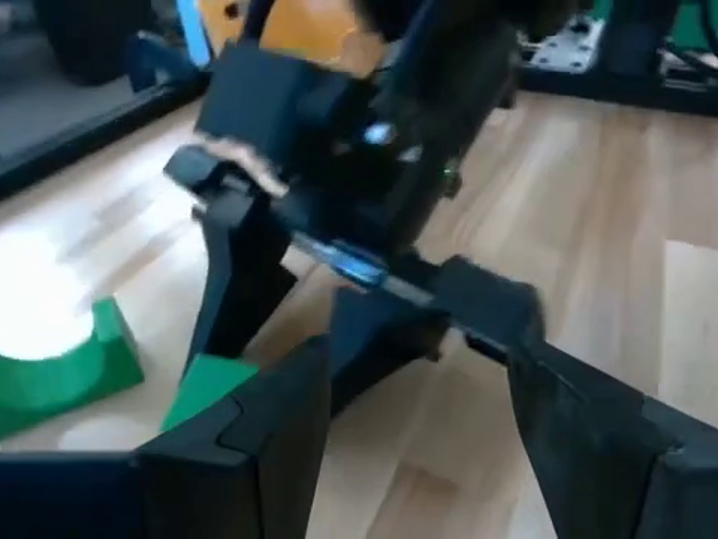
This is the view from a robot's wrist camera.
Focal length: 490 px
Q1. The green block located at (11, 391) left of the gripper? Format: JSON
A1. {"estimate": true}

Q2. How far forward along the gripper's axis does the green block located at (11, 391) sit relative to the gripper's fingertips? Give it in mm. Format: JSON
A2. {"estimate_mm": 64}

